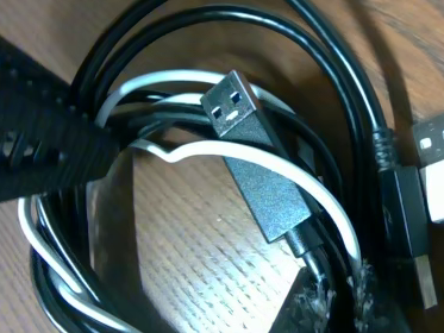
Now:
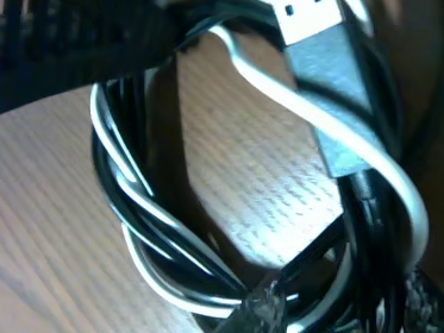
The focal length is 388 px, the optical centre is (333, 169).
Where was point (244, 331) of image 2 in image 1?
on the gripper
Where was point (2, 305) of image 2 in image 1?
out of view
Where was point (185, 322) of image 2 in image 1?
out of view
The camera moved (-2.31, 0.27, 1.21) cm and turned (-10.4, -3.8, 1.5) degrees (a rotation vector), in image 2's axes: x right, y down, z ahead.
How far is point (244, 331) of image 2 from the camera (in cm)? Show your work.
Match in image 1: it moves with the camera, so can't triangulate
Estimated depth ≈ 7.0 cm
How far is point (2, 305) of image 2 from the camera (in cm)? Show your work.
Match in image 1: out of view, so can't triangulate
Estimated depth ≈ 18.2 cm
